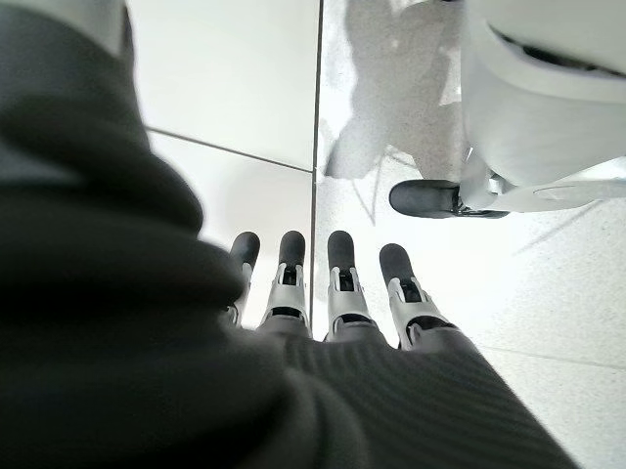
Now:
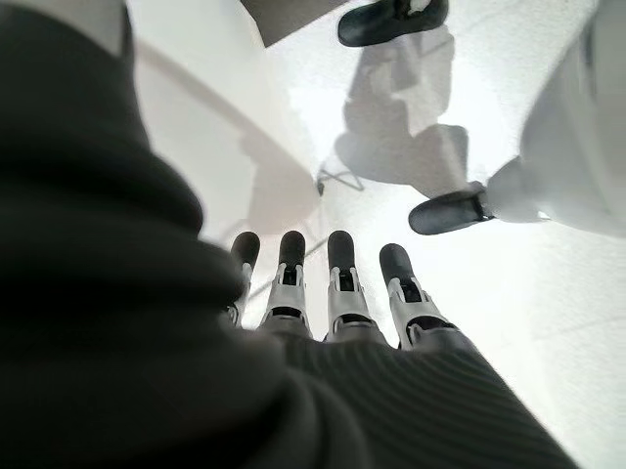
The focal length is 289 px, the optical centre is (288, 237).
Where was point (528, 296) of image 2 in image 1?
[468, 305]
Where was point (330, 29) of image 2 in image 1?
out of view
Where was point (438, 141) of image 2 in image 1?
[454, 127]
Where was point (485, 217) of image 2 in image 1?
[460, 213]
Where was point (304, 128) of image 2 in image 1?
[334, 65]
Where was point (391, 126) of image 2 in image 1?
[416, 95]
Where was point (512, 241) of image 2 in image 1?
[476, 250]
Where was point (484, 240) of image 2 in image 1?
[452, 240]
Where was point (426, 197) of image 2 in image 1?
[418, 179]
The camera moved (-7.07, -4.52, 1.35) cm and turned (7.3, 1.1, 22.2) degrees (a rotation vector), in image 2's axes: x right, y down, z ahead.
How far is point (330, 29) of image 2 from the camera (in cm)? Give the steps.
Same point in image 1: out of view, so can't triangulate
Depth ≈ 50.9 cm
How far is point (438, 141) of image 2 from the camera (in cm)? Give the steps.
Same point in image 1: (454, 127)
Lens distortion: small
With the camera's turn undone = (454, 127) rotated by (-7.3, -1.1, -22.2) degrees = (395, 118)
Shift in x = 395 - 438 = -43 px
Pixels from centre = 395 - 288 = 107 px
Depth = (focal length · move right - pixels from centre · move ahead) / shift = (289 · (-7.07) - 107 · 1.35) / (-43) = (-2043.23 - 144.45) / (-43) = -2187.68 / (-43) = 50.9 cm
